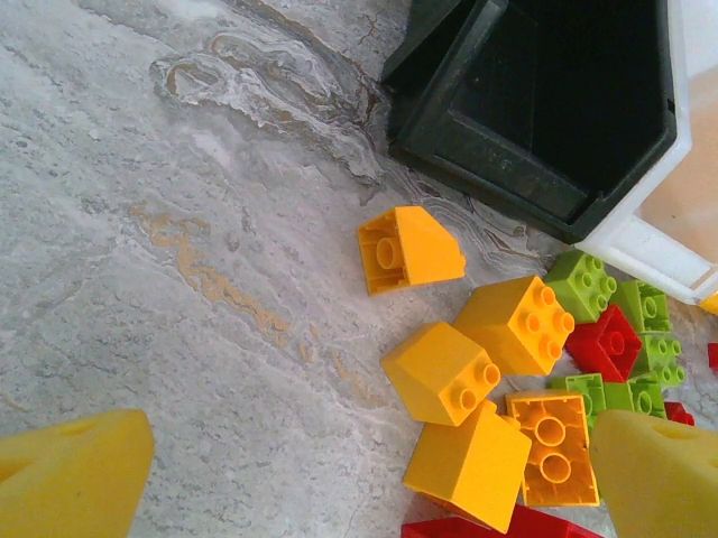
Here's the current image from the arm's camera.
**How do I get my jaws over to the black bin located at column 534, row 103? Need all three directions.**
0.105 meters to the right / 0.047 meters up / 0.230 meters forward

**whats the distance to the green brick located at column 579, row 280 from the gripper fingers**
about 0.188 meters

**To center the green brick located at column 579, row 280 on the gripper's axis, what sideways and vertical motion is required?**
0.114 meters to the right / 0.037 meters down

